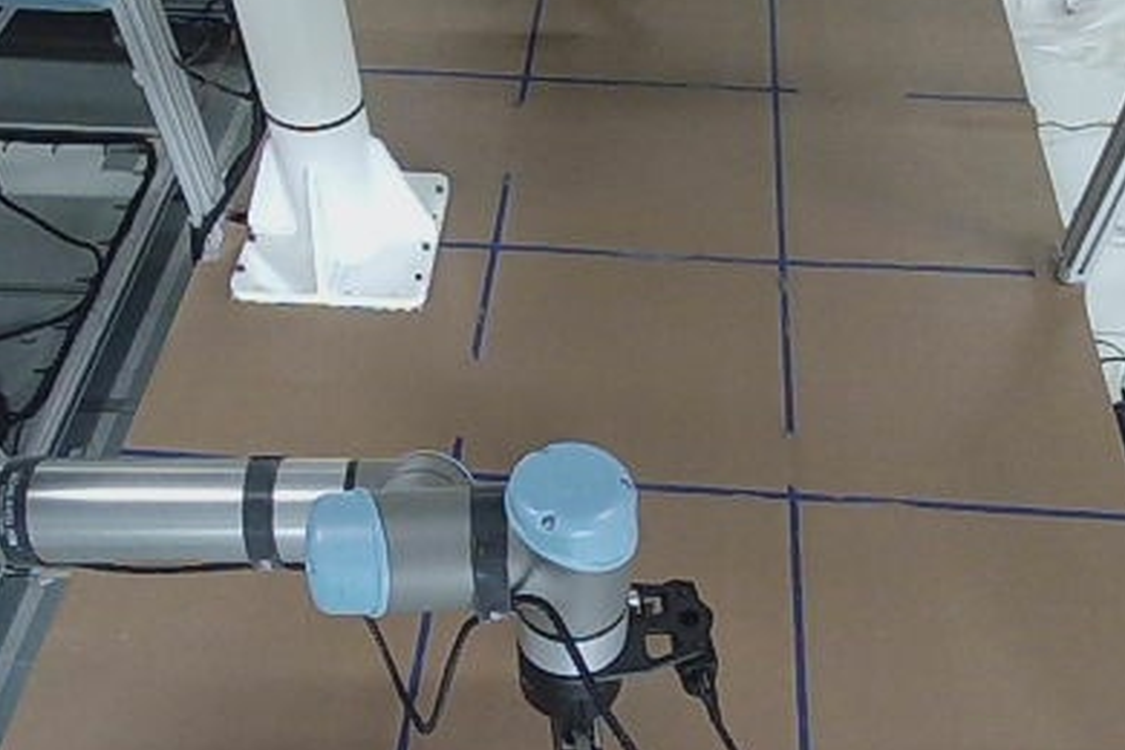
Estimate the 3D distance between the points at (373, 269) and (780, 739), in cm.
82.5
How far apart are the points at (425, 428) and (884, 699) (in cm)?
61.8
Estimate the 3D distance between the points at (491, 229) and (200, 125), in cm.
39.9
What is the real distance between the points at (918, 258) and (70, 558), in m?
1.160
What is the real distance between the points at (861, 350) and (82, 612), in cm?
97.6
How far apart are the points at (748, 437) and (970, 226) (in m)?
0.513
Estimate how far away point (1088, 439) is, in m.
1.287
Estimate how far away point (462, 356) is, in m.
1.360
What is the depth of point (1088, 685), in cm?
109.8
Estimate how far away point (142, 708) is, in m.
1.085
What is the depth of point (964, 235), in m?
1.501
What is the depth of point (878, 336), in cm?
139.1
